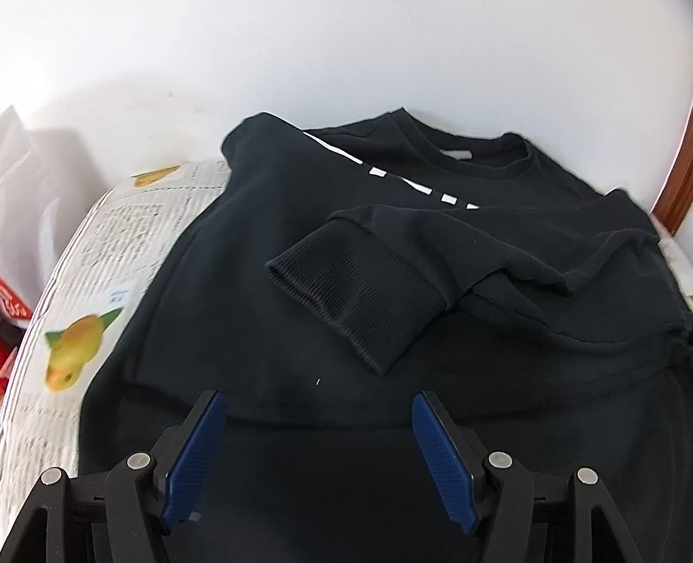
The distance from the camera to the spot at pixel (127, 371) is 0.141 m.
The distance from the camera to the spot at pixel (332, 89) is 0.309 m.
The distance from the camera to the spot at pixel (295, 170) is 0.220 m.
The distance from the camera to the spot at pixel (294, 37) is 0.260 m.
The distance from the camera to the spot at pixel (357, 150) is 0.303 m.
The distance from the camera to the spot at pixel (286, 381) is 0.156 m.
